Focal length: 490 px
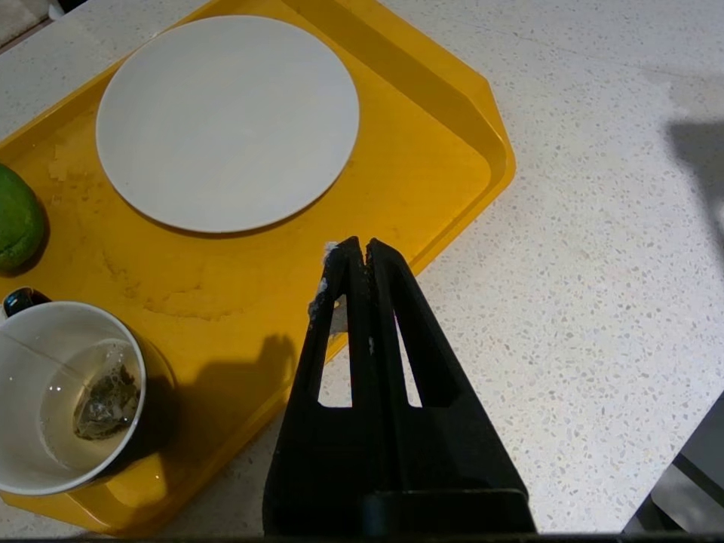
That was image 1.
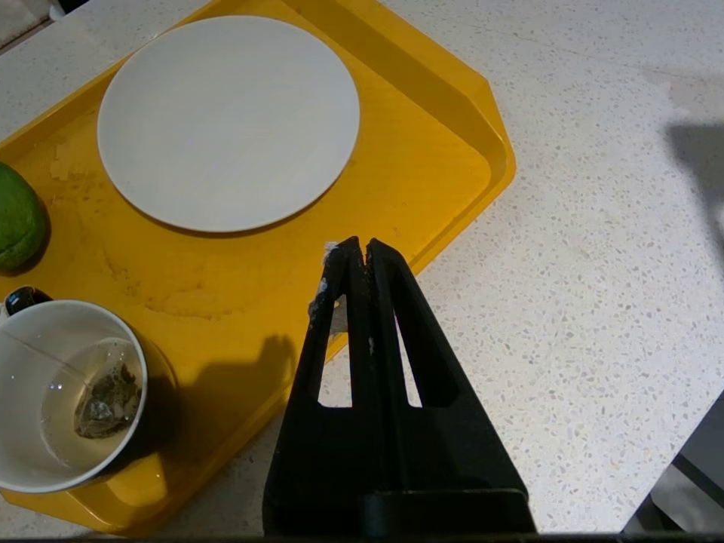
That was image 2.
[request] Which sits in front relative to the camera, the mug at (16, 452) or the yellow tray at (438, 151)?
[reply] The mug
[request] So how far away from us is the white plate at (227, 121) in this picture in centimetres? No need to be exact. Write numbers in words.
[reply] Thirty-eight centimetres
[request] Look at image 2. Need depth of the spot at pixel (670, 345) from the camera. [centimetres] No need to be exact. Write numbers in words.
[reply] Thirty-six centimetres
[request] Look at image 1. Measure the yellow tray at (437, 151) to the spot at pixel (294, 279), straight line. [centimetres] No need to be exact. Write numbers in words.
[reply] Sixteen centimetres
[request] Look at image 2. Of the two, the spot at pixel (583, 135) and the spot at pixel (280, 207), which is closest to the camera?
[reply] The spot at pixel (280, 207)
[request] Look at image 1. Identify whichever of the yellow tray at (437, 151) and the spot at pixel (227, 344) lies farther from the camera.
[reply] The yellow tray at (437, 151)
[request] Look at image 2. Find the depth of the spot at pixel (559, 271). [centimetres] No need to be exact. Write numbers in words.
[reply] Thirty-seven centimetres
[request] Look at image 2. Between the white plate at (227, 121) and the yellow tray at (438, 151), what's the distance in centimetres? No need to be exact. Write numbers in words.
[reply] Seventeen centimetres
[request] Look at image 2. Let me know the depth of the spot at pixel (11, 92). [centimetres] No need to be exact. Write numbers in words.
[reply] Thirty-nine centimetres
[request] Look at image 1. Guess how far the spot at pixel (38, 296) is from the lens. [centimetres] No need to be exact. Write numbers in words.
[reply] Twenty-seven centimetres
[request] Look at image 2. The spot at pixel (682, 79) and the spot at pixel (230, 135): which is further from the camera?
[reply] The spot at pixel (682, 79)
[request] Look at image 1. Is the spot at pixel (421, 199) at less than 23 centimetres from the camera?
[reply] No
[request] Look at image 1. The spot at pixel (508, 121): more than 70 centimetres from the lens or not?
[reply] No
